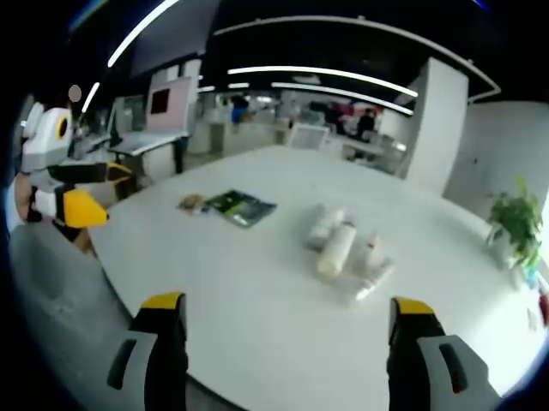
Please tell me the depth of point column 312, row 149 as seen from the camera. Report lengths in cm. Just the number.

197

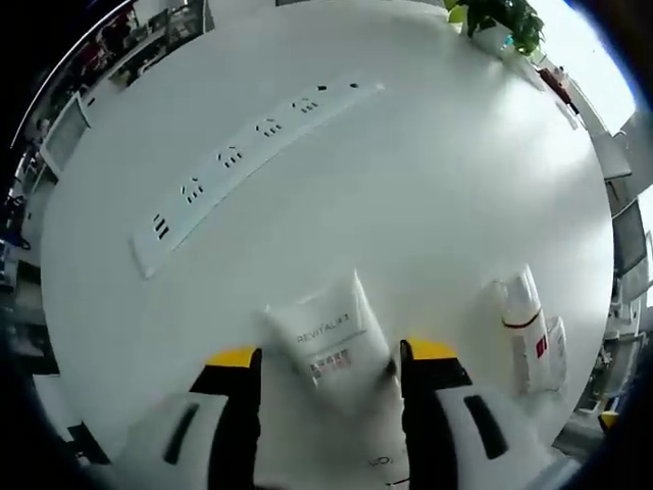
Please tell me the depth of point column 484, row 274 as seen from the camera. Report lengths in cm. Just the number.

13

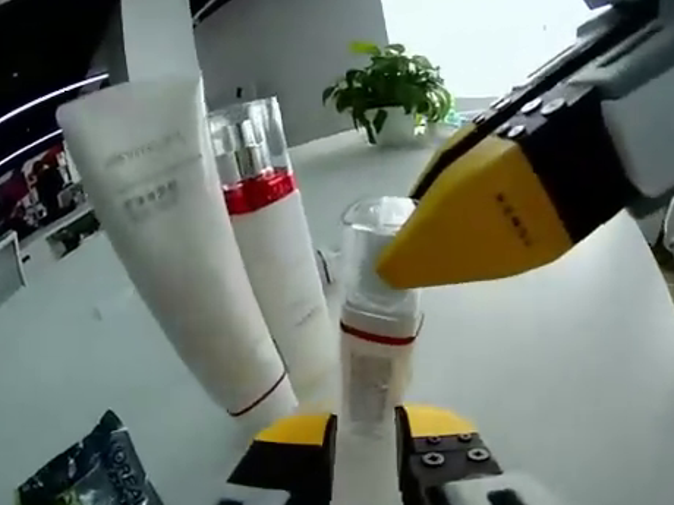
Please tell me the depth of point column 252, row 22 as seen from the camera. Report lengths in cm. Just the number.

261

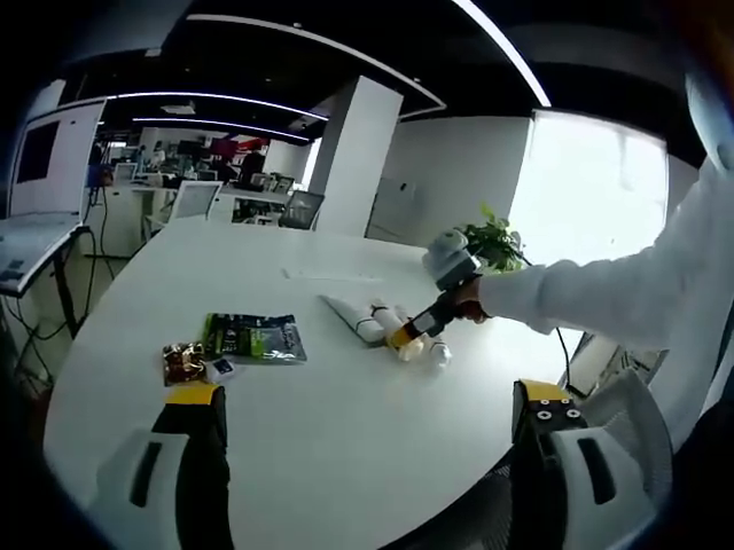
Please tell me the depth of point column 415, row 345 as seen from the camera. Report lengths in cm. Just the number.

39

